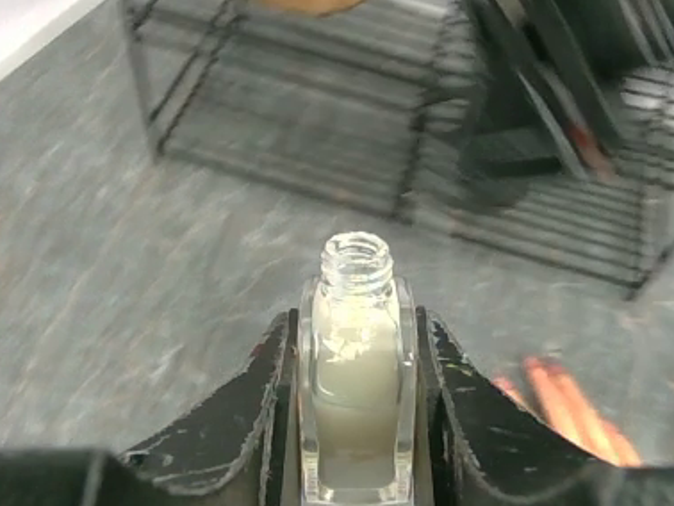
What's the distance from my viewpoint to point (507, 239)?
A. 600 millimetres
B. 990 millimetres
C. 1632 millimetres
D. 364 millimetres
A
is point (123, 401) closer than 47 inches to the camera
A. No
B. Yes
B
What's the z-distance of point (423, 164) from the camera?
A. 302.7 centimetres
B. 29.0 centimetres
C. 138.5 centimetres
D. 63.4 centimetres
D
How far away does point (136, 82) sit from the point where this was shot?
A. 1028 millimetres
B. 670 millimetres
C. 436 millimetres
B
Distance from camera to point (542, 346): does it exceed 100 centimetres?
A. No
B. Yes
A
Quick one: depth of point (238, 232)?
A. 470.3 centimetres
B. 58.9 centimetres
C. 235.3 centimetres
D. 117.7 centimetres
B
